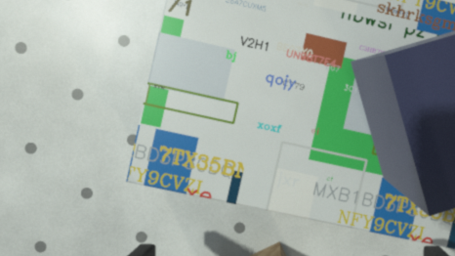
> I'm trying to aim at the box at (298, 105) — tell me the sideways and up/down shift. Round it.
That's 0 cm right and 5 cm up.
> For pointing straight at the surface at (171, 70), is the needed shift up or down in the camera frame?
Up, in its own frame.
> gripper has to go left to reach the surface at (171, 70)?
yes
> Quick check: fingertips to the surface at (171, 70), along the approach axis, how far? Round it.
1 cm from the fingertips.
